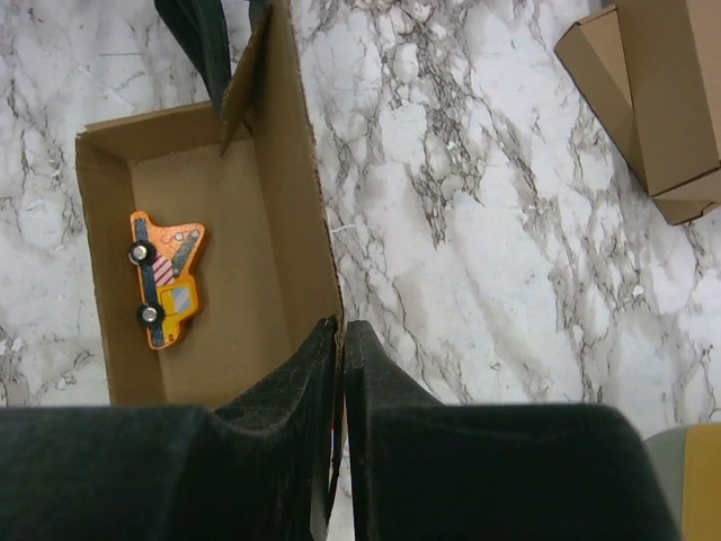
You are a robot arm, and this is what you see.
* **the cardboard near (x=671, y=42) forward distance from tips along the approach axis (centimeters):** 27.1
* **required lateral move for the cardboard near (x=671, y=42):** right
* **gripper lateral delta to the box near (x=266, y=271) (centimeters):** left 5.6
* **the orange toy car near (x=163, y=253) left-right relation to gripper:** left
* **the orange toy car near (x=163, y=253) offset from the jaw tips along pointing direction (centimeters):** 10.7
